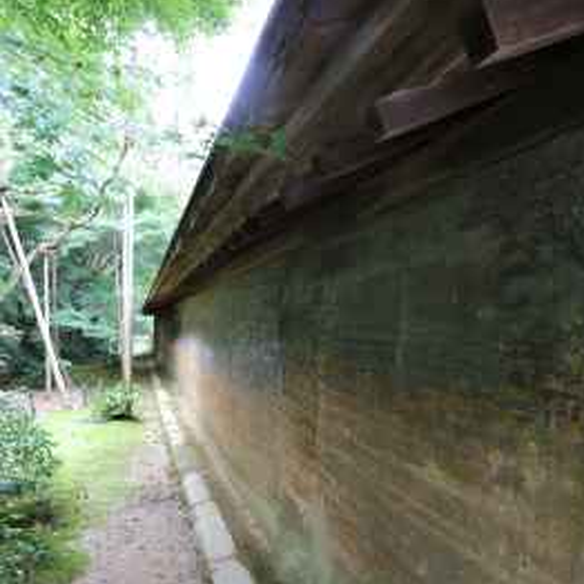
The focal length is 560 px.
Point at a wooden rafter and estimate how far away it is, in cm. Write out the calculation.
Location: (444, 99)
Edge pixels: (377, 121), (531, 70)
Size in the image = √((531 - 377)² + (121 - 70)²) = 162 px
Actual size ≈ 45.0 cm
Distance from the camera = focal length · actual size / size in the image = 560 · 45.0 / 162 = 155.6 cm
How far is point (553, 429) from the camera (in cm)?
170.9
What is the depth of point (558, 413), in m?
1.70
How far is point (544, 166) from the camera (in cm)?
173.4
